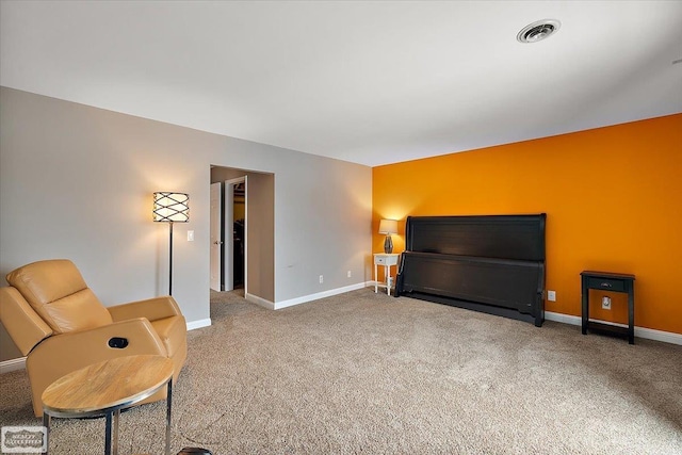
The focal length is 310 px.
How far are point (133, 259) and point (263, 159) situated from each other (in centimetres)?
194

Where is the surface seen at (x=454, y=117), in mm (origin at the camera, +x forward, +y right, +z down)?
(3148, 1169, -1130)

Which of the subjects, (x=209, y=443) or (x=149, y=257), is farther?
(x=149, y=257)

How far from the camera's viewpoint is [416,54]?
2000 mm

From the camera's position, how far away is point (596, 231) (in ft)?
11.6

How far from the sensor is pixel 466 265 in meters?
4.30

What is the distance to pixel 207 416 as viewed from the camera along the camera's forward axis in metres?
1.87

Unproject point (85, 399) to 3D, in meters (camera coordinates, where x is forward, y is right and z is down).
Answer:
(1.07, -0.89, 0.60)

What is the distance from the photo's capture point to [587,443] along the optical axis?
1.65 meters

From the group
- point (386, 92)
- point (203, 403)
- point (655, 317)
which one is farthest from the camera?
point (655, 317)

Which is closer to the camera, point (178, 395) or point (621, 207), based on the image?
point (178, 395)

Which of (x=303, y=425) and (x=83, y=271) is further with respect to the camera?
(x=83, y=271)

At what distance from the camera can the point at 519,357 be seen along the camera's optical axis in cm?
271

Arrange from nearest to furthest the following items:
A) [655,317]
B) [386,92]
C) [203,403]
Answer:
[203,403] < [386,92] < [655,317]

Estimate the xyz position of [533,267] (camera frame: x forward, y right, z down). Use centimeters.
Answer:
(374, 235, 50)

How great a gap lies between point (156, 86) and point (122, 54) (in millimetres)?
462

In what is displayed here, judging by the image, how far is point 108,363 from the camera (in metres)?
1.33

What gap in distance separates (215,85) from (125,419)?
7.80ft

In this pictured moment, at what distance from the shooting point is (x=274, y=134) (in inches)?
147

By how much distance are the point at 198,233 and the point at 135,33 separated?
7.26 feet

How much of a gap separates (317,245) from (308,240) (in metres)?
0.19

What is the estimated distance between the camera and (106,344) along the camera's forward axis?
72.1 inches

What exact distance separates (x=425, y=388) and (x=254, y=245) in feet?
10.9
